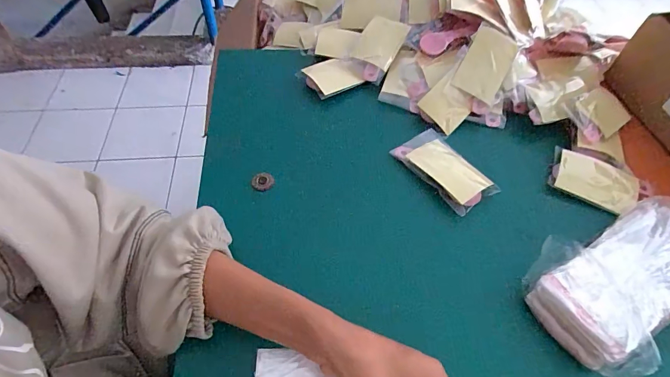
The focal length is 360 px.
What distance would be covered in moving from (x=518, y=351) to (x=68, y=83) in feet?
6.584

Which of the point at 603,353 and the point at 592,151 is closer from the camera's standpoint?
the point at 603,353

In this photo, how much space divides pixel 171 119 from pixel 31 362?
5.194 ft

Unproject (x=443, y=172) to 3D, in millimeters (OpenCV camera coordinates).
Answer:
(129, -19, 429)

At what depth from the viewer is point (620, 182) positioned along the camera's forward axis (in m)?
0.426

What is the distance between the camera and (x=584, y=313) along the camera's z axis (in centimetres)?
31.3

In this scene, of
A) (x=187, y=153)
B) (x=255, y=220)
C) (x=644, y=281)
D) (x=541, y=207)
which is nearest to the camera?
(x=644, y=281)

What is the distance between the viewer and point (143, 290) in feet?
0.952

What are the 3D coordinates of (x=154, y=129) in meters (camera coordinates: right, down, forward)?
(-0.829, -0.271, 1.677)

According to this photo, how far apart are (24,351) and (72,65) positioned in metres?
1.931

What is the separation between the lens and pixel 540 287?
0.339m

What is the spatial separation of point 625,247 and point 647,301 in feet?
0.180

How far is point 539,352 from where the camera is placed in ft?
1.150

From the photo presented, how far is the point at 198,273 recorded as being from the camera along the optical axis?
29.3cm

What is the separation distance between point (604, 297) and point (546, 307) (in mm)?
50

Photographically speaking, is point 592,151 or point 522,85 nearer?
point 592,151

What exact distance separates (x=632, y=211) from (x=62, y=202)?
0.535 m

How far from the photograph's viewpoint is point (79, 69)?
67.02 inches

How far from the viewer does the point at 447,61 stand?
50.3 centimetres

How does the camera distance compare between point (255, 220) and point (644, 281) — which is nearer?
point (644, 281)

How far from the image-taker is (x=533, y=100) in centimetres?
48.6

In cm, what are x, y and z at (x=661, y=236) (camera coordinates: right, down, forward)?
(32.8, 4.9, 36.0)

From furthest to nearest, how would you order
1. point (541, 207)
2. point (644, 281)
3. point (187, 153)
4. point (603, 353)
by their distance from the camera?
point (187, 153) → point (541, 207) → point (644, 281) → point (603, 353)
